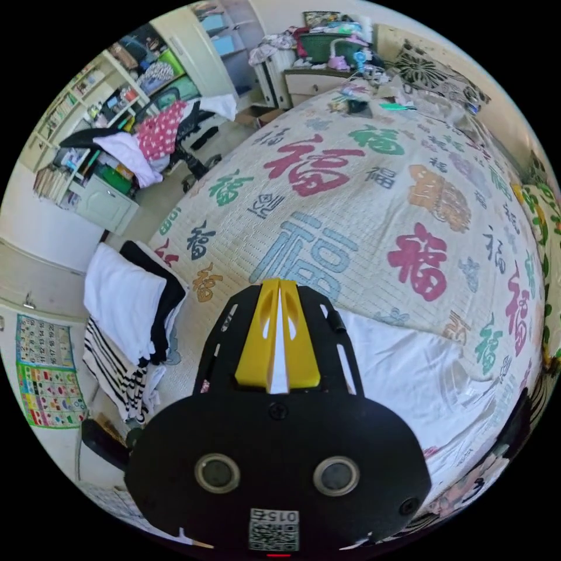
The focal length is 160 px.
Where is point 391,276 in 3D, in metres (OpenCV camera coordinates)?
(0.180, -0.014, 0.236)

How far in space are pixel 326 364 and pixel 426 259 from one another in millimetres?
300

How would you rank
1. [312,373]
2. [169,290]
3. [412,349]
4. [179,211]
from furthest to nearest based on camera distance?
[179,211]
[169,290]
[412,349]
[312,373]

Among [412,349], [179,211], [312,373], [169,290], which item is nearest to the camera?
[312,373]

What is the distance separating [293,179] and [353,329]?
326mm

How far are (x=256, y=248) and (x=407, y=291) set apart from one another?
10.82 inches

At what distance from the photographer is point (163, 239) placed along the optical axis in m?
0.375

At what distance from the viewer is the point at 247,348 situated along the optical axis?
0.232 ft

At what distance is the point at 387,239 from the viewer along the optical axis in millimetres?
249

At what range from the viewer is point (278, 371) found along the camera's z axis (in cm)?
23.8

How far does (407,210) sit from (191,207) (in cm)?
51.0

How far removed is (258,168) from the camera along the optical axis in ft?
1.171

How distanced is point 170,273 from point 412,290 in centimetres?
44.8

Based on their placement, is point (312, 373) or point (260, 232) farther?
point (260, 232)

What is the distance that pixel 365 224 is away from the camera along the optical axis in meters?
0.262

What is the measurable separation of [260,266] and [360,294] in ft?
0.570

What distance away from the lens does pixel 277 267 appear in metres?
0.281

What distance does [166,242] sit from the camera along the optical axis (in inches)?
14.48

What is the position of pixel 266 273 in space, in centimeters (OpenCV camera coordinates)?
(-2.7, -2.1, 28.3)

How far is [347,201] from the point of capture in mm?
279

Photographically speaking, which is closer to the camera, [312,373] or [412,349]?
[312,373]

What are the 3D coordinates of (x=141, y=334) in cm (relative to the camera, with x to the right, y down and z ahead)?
(-25.6, 8.9, 22.7)

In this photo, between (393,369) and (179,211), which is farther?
(179,211)
